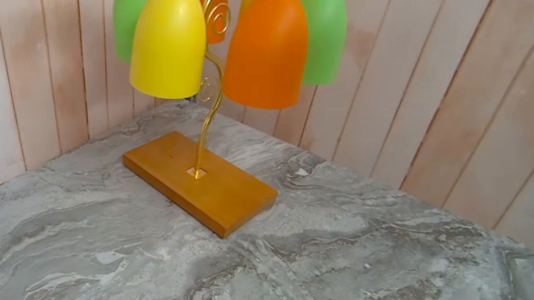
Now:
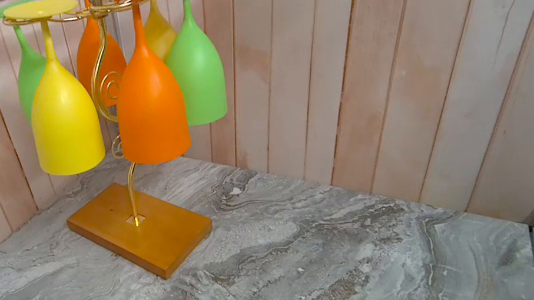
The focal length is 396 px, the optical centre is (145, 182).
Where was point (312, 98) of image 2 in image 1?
[407, 97]
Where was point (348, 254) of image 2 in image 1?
[419, 263]
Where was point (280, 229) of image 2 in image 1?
[347, 220]
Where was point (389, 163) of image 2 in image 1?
[471, 186]
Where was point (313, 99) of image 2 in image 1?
[408, 98]
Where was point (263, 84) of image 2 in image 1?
[356, 69]
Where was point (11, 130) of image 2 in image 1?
[85, 47]
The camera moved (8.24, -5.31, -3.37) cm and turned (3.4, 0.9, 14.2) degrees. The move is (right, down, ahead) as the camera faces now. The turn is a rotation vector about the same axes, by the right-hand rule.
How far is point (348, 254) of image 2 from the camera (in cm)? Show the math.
In image 1: (419, 263)
Lens distortion: small
Corrected for the turn = (419, 263) rotated by (-3.4, -0.9, -14.2) degrees = (427, 217)
Shift in x = 427 - 348 = 79 px
Pixels from centre = 427 - 145 = 282 px
Depth = (focal length · move right - pixels from centre · move ahead) / shift = (396 · 8.24 - 282 · (-3.37)) / 79 = (3263.04 - (-950.34)) / 79 = 4213.38 / 79 = 53.3 cm
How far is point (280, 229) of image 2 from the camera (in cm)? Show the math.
In image 1: (347, 220)
Lens distortion: small
Corrected for the turn = (347, 220) rotated by (-3.4, -0.9, -14.2) degrees = (346, 193)
Shift in x = 346 - 280 = 66 px
Pixels from centre = 346 - 145 = 201 px
Depth = (focal length · move right - pixels from centre · move ahead) / shift = (396 · 8.24 - 201 · (-3.37)) / 66 = (3263.04 - (-677.37)) / 66 = 3940.41 / 66 = 59.7 cm
